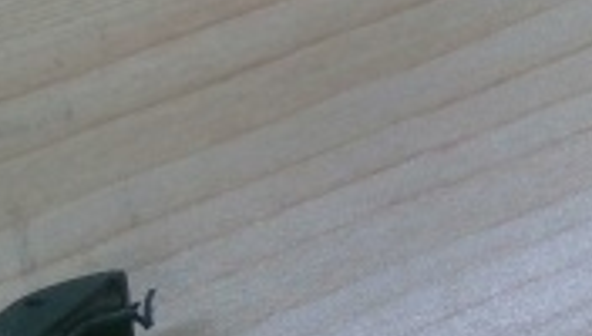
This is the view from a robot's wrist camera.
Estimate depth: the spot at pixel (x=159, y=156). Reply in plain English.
The depth is 0.121 m.
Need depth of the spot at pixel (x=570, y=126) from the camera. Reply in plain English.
0.114 m or so.
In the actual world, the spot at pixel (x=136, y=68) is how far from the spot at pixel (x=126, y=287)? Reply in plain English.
I get 0.052 m.
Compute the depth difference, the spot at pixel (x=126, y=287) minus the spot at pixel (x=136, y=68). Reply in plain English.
Close to -0.042 m.
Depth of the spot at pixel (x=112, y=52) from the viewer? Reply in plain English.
Roughly 0.132 m from the viewpoint.
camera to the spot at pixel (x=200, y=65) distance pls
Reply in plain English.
About 0.128 m.
